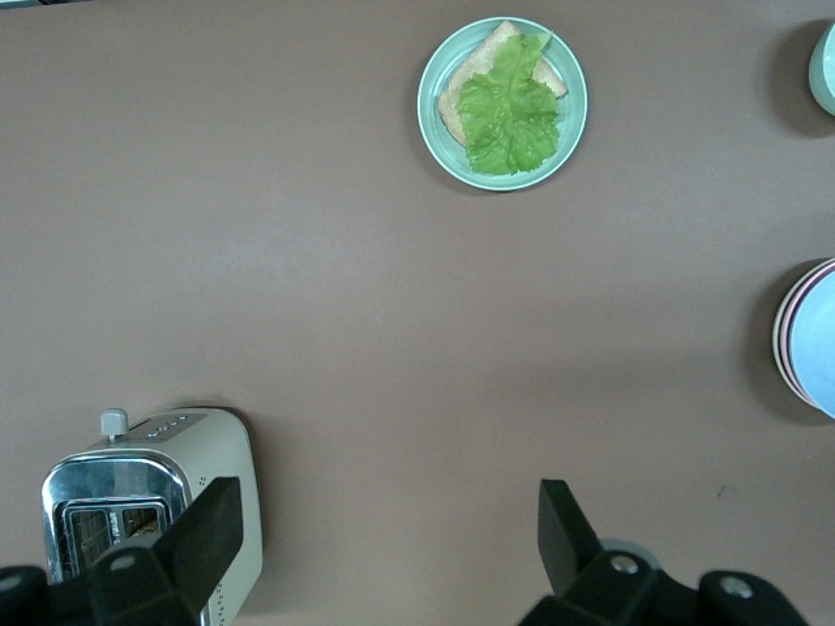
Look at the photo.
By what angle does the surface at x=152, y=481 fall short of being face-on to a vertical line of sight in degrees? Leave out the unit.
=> 4
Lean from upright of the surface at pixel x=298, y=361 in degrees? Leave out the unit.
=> 90
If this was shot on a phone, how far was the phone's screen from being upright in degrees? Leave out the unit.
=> 85
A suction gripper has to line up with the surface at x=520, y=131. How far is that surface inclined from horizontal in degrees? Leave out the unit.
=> 13
